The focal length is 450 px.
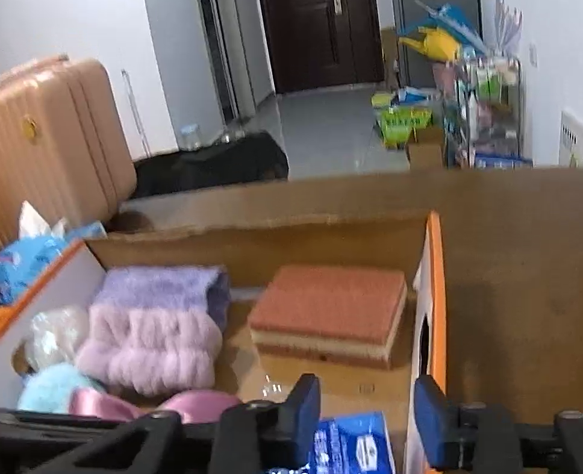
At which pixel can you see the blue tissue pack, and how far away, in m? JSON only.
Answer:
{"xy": [334, 459], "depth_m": 0.201}

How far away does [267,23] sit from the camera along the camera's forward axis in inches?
174.84

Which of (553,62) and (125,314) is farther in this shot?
(553,62)

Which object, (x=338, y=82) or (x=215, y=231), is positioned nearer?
(x=215, y=231)

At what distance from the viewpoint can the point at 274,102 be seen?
4583mm

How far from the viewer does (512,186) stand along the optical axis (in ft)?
1.560

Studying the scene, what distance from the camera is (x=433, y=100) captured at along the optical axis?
2587 mm

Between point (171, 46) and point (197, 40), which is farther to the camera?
point (197, 40)

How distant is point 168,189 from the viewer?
4.054 feet

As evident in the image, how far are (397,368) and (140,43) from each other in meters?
2.815

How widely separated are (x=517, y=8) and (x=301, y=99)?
3.062 m

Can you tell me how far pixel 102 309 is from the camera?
1.001ft

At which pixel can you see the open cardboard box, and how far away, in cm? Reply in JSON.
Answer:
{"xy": [430, 230], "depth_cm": 29.3}

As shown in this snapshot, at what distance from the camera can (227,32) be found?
3.761 meters

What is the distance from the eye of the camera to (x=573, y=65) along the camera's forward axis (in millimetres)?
1086

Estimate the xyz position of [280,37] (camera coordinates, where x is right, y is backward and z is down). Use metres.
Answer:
(-0.179, -4.488, -2.142)

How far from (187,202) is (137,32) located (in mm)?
2420

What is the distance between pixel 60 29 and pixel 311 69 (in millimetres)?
2751

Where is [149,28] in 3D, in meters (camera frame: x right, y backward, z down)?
(-0.925, -2.498, -1.299)
